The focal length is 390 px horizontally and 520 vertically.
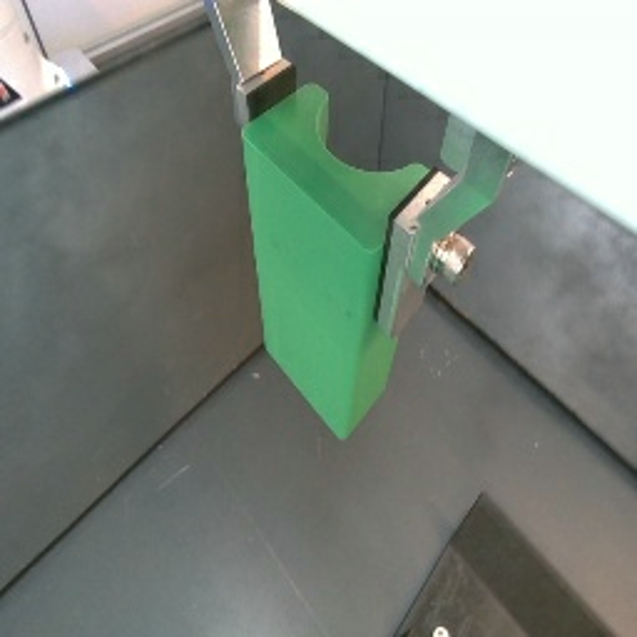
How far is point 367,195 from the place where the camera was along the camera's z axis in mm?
119

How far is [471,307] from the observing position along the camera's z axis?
38.9 centimetres

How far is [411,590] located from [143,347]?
0.255 meters

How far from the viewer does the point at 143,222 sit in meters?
0.316

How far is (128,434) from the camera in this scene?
1.041 feet

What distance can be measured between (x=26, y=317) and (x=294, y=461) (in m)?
0.220

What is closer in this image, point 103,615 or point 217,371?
point 103,615

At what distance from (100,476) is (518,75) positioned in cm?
34.1

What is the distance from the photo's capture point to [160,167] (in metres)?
0.321

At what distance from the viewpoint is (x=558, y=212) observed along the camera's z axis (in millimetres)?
352

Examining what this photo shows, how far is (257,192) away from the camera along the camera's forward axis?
14.0cm

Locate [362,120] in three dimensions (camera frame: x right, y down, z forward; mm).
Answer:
(56, -164, 426)

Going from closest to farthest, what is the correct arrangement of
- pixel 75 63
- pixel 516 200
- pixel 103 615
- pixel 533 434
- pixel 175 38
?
pixel 103 615, pixel 175 38, pixel 533 434, pixel 516 200, pixel 75 63

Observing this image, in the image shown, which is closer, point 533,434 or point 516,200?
point 533,434

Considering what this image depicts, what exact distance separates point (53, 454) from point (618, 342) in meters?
0.462

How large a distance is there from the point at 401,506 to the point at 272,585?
0.367 ft

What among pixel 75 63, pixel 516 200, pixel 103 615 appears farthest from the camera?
pixel 75 63

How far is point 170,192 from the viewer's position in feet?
1.070

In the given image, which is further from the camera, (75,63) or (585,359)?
(75,63)

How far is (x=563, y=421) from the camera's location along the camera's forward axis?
349mm

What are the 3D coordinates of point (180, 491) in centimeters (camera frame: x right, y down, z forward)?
(-10.8, 10.7, 31.9)

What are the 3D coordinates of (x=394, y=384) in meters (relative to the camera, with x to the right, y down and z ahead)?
(0.078, 0.046, 0.366)

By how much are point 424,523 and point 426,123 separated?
303 millimetres
